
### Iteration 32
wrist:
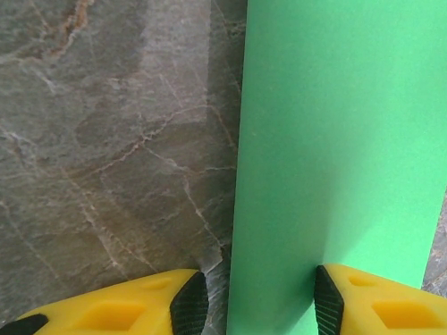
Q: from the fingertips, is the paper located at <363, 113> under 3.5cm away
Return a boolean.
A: False

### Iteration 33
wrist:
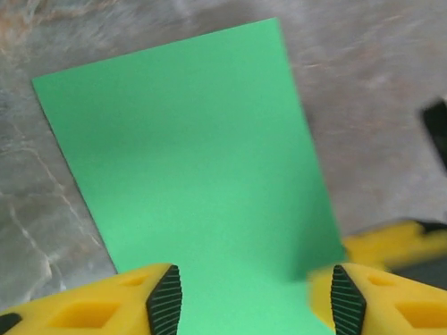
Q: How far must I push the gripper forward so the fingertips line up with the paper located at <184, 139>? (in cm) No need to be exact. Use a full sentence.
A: The remaining forward travel before the fingers are even with the paper located at <184, 139> is 6cm.

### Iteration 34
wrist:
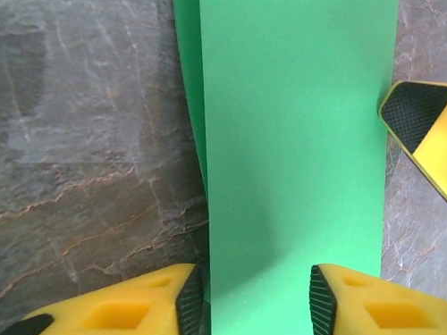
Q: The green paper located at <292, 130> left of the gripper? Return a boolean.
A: False
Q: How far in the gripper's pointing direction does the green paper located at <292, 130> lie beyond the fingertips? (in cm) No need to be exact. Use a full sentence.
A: For the fingertips to be even with the green paper located at <292, 130>, the arm must advance 3cm.
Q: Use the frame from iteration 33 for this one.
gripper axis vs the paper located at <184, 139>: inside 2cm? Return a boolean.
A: False

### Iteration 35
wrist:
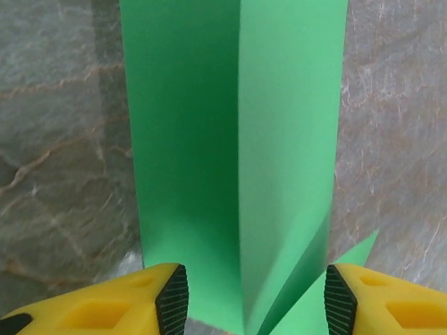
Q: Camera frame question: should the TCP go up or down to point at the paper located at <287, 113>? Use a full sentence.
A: For the jaws to point directly at the paper located at <287, 113>, the camera frame direction is up.

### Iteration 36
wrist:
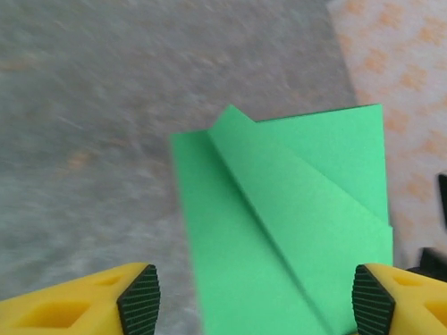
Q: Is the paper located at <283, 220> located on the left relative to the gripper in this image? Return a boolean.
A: False

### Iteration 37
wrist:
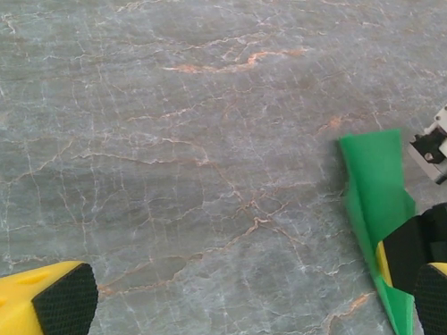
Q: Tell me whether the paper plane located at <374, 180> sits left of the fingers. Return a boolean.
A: False
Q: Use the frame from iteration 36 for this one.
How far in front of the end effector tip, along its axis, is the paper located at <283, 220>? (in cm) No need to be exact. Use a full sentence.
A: Moving straight along its axis, the tool tip reaches the level of the paper located at <283, 220> after 5cm.
